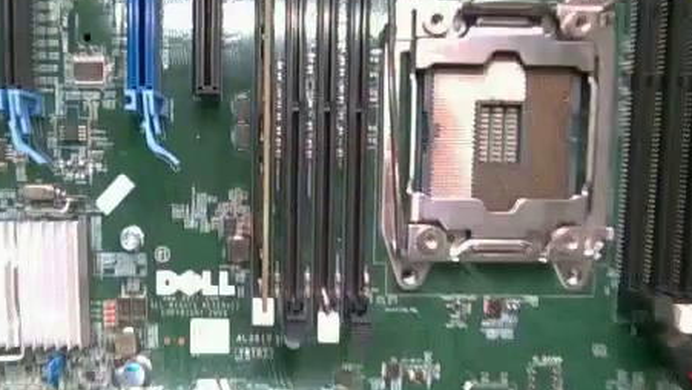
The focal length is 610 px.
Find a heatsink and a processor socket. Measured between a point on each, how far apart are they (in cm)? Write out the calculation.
Heatsink: pixel (14, 275), depth ~ 19.4 cm
Processor socket: pixel (499, 83), depth ~ 19.7 cm
Gap across the image ~ 17.0 cm
Depth gap = 19.7 - 19.4 = 0.3 cm
Total distance = sqrt(gap across the image**2 + depth gap**2) = sqrt(17.0**2 + 0.3**2) = 17.0 cm
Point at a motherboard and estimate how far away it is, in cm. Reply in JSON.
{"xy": [284, 149], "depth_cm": 19.8}
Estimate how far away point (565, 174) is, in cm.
20.0
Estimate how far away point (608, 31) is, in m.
0.196
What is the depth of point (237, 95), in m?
0.199
